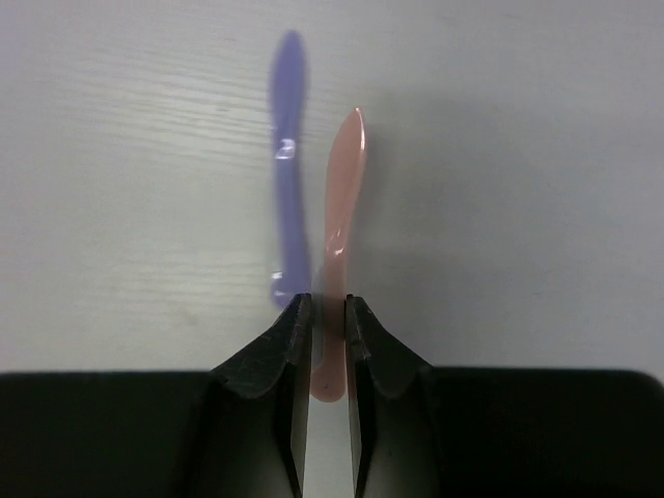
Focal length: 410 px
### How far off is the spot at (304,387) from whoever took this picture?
11.1 centimetres

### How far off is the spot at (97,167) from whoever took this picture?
15.9 centimetres

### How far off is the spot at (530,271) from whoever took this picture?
16.9 centimetres

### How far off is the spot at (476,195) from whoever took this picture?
16.2 centimetres

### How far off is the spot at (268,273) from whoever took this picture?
16.8 centimetres

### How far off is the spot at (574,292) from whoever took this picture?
17.1 centimetres

